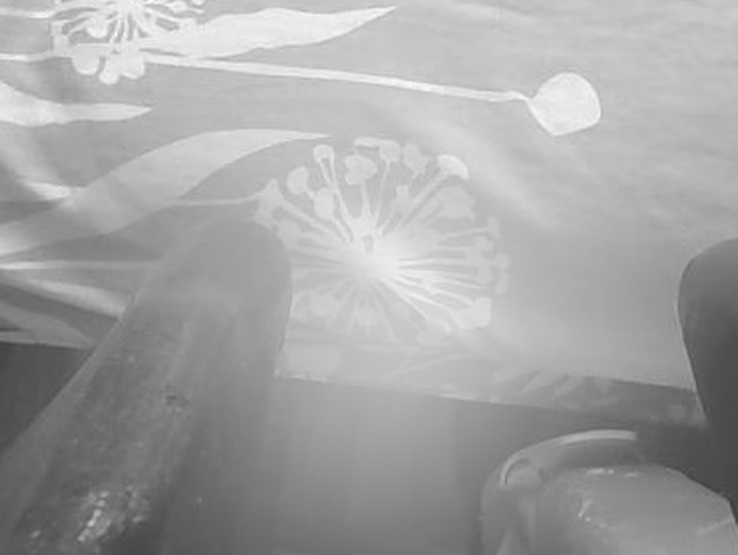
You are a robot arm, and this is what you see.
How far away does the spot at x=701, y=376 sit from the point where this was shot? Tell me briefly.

Estimated at 3.9 inches.

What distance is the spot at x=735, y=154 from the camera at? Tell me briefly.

Depth: 9.2 inches.

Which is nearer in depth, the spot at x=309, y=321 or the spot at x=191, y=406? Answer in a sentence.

The spot at x=191, y=406 is nearer the lens.

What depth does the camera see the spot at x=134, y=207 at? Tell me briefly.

About 10.6 inches from the camera.

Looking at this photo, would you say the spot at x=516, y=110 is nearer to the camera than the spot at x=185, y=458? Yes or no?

no

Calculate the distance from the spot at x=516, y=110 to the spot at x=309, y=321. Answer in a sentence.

That's roughly 4.0 inches.

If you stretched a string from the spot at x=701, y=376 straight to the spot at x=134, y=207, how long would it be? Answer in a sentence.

The distance is about 8.4 inches.

